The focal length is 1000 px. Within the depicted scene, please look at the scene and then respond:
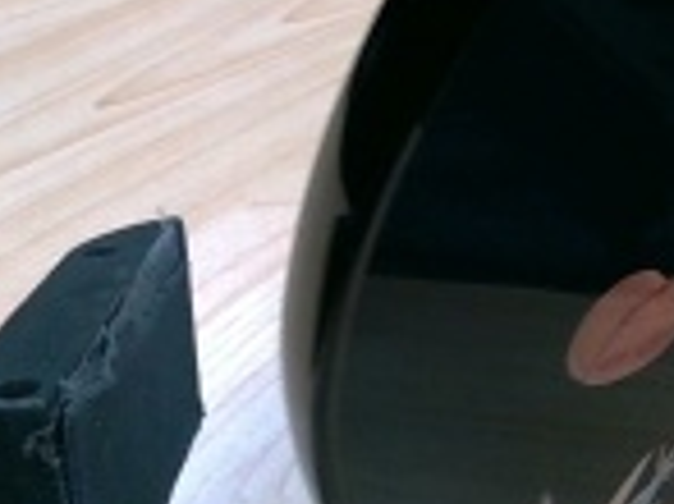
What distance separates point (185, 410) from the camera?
101mm

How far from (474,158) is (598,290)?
26 mm

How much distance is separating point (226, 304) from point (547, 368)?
0.526 ft

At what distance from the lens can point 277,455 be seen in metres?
0.226

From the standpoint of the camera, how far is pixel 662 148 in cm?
10.6

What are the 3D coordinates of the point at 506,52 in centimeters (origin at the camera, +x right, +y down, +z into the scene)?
(1.5, -1.7, 8.5)

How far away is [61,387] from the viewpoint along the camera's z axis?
7.7 cm

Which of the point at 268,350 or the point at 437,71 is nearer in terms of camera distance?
the point at 437,71

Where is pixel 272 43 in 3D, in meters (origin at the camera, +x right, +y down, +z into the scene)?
(-0.020, -0.069, 0.339)

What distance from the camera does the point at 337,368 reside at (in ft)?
0.315

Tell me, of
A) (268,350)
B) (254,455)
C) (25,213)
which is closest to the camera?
(254,455)

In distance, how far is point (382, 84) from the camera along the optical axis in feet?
0.279

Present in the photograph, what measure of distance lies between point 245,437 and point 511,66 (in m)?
0.158

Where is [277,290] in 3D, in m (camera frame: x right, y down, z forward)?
(-0.015, 0.010, 0.262)

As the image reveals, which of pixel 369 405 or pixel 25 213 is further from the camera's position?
pixel 25 213

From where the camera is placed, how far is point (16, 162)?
0.288 m

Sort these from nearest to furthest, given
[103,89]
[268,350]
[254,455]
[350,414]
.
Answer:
[350,414] < [254,455] < [268,350] < [103,89]

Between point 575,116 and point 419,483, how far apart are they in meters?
0.042

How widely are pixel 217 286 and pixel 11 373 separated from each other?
0.182 metres

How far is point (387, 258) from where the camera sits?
0.301ft

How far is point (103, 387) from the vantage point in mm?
80

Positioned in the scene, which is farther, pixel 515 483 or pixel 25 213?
pixel 25 213
